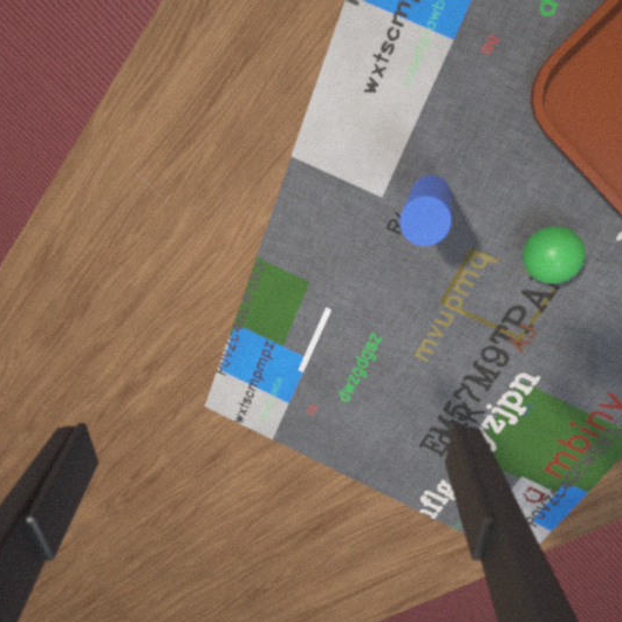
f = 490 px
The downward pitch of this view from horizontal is 63 degrees.
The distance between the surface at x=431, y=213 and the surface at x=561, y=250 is 10.3 cm.
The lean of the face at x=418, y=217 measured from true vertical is 90 degrees.
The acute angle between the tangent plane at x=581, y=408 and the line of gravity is 90 degrees.
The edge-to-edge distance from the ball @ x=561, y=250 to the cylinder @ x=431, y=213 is 6.0 cm.
